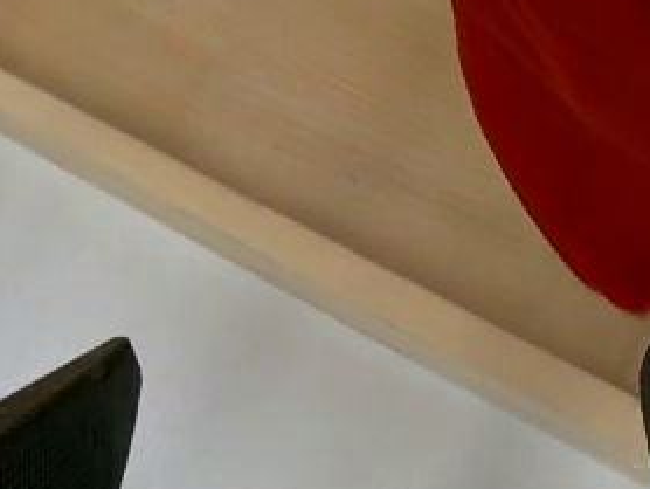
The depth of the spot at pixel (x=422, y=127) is 38.2cm.
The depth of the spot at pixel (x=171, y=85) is 41.4cm.
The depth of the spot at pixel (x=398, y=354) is 35.6cm.
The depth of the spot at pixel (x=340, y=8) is 41.0cm.
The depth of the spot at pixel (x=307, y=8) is 41.3cm.
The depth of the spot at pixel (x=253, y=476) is 35.2cm.
